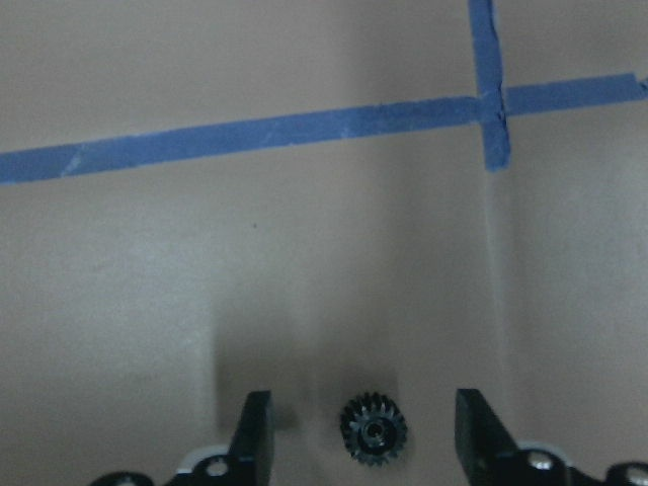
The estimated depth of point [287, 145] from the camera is 15.6 cm.
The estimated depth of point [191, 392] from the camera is 15.8 cm.
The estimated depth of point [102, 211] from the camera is 15.1 cm.
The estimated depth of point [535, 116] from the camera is 16.4 cm.
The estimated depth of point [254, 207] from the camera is 15.6 cm.
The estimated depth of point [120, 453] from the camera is 15.7 cm.
